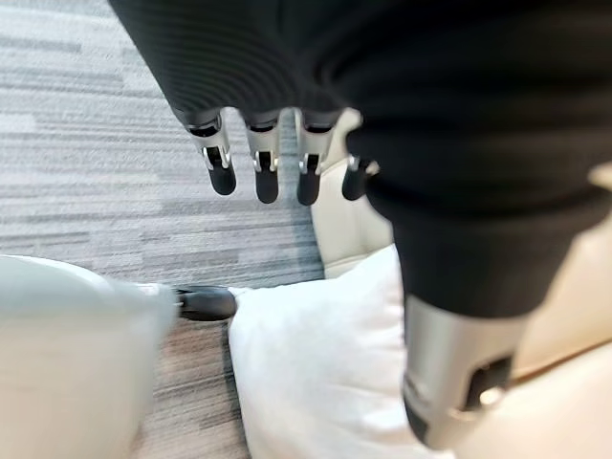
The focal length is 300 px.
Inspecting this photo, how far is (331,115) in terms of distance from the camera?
0.324 ft

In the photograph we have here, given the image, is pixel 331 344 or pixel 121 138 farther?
pixel 121 138

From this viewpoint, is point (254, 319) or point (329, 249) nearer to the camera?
point (254, 319)

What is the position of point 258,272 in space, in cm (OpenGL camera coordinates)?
(-12.3, -5.6, -68.3)

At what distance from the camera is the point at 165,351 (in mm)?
580

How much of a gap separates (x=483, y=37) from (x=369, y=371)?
0.400 metres

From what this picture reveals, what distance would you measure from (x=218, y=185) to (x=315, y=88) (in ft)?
0.437

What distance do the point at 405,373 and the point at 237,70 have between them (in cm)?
9.0

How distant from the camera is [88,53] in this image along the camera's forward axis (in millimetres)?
617

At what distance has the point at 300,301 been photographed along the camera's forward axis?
470 millimetres

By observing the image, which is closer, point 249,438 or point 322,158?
point 322,158

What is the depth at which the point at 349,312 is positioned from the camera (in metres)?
0.403

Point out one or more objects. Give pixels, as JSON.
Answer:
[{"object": "white cushion", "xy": [316, 354]}]

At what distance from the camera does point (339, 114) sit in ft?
0.324

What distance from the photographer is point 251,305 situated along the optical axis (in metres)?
0.580

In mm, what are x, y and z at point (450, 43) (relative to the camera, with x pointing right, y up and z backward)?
(20, 29, -43)

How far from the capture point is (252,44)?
2.46 inches

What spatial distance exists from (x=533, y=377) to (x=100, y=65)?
95.4 cm
